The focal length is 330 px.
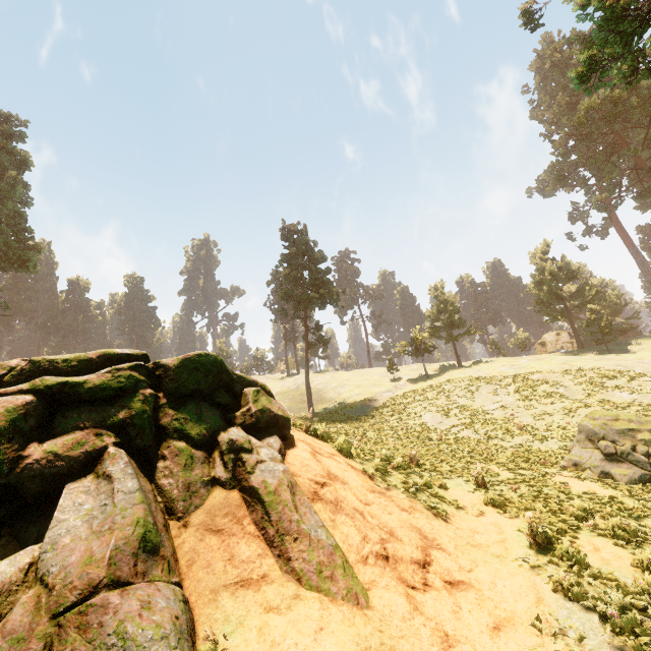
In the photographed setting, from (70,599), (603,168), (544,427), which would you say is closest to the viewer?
(70,599)

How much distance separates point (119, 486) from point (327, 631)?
4.31 m

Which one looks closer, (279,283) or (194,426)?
(194,426)

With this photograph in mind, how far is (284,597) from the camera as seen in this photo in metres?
5.59

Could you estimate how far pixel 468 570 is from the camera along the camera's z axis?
7652 millimetres

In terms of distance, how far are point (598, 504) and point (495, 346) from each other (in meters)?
47.8

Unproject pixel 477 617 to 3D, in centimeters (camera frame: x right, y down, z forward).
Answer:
(300, 576, 641)

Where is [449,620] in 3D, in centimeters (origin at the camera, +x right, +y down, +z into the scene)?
(235, 563, 620)

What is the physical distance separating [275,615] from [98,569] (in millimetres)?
2771

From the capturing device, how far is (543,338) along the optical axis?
193 feet

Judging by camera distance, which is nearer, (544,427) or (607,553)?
(607,553)

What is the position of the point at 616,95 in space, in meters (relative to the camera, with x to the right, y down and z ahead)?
(36.40, -28.78, 40.66)

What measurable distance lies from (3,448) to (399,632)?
7766 millimetres

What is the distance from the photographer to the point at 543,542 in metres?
8.48

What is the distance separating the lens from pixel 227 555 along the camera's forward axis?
19.9 ft

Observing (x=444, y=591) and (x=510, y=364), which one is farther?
(x=510, y=364)

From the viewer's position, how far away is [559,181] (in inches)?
1970

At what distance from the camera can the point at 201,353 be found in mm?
8766

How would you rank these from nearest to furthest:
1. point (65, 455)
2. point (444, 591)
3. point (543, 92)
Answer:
point (65, 455) → point (444, 591) → point (543, 92)

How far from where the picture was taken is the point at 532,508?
10469 millimetres

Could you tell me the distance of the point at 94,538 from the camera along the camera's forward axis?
5.11m

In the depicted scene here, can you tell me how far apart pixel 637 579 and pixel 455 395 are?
25.4 meters

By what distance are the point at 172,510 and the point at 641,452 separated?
17932 mm
